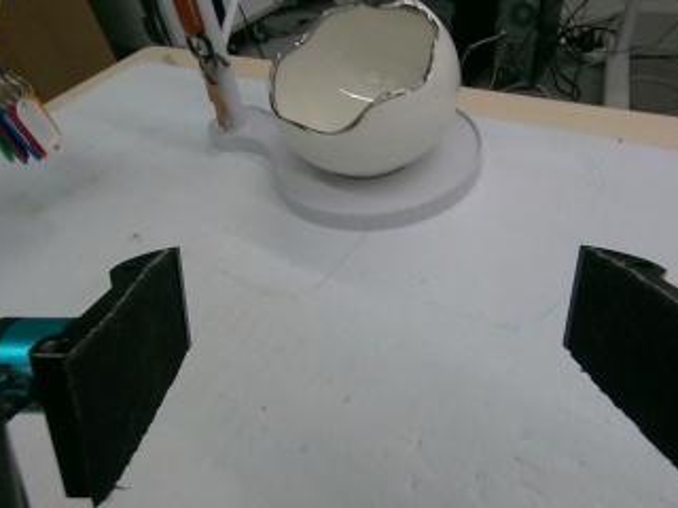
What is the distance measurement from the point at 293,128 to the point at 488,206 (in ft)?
0.477

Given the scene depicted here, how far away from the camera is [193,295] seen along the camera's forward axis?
307mm

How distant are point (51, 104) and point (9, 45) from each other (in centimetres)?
131.6

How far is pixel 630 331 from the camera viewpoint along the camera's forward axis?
83mm

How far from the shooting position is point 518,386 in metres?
0.232

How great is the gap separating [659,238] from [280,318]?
0.237 m

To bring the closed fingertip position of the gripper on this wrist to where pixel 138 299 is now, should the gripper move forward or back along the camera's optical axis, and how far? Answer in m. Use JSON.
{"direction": "back", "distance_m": 0.033}

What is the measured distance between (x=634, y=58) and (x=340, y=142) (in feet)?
6.168

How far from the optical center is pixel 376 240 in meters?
0.318

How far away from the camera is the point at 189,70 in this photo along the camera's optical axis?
1.891 feet

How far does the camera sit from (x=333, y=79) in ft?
1.209

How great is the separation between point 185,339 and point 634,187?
32.6cm

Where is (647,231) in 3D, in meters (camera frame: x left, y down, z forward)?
(-0.191, -0.014, 0.288)

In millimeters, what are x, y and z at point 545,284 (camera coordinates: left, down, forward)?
(-121, 18, 272)

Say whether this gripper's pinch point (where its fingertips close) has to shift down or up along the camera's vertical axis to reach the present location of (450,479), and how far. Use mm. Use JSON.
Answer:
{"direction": "down", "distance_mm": 95}

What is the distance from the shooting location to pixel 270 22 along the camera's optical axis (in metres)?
2.385

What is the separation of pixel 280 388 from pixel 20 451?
5.76 inches

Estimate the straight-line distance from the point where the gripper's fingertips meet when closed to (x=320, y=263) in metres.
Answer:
0.199

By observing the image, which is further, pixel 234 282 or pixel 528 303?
pixel 234 282

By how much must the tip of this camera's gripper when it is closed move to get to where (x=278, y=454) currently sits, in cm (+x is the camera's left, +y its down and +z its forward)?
(3.6, 9.2, 11.2)

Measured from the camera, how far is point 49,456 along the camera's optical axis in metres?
0.241

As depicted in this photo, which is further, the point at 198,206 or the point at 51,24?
the point at 51,24

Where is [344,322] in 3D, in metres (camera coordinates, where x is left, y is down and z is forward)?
(-0.003, 0.041, 0.274)

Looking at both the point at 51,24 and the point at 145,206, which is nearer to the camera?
the point at 145,206

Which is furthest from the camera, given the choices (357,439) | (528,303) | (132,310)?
(528,303)

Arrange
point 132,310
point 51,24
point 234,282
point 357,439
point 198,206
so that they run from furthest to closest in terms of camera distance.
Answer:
1. point 51,24
2. point 198,206
3. point 234,282
4. point 357,439
5. point 132,310

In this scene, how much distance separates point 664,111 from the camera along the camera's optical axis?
4.757 ft
